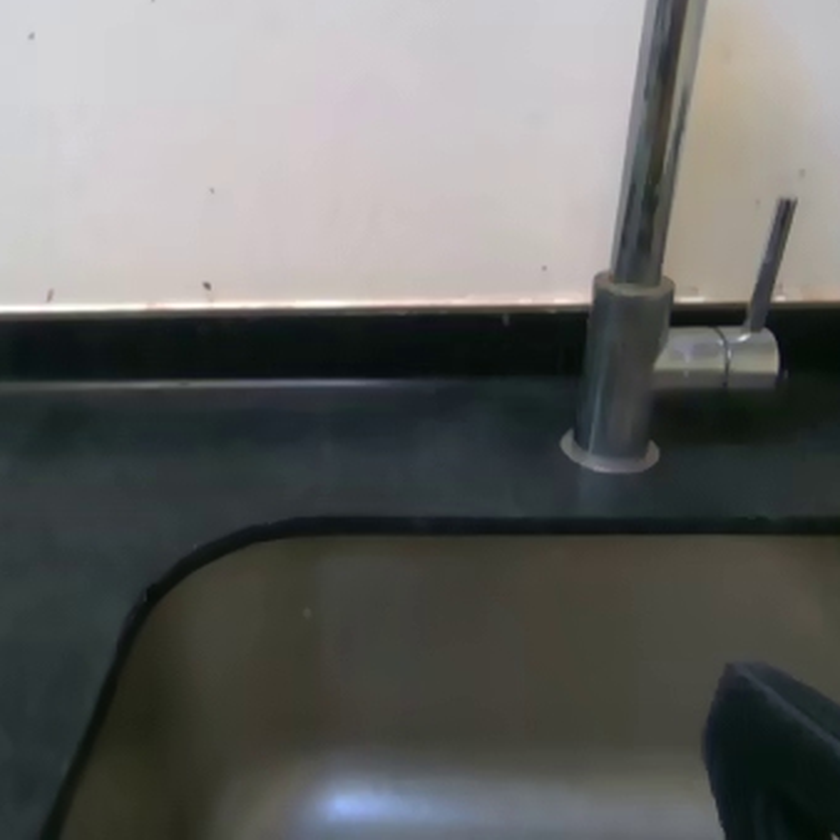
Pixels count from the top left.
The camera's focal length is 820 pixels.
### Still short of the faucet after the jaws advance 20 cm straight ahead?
yep

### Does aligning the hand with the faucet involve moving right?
yep

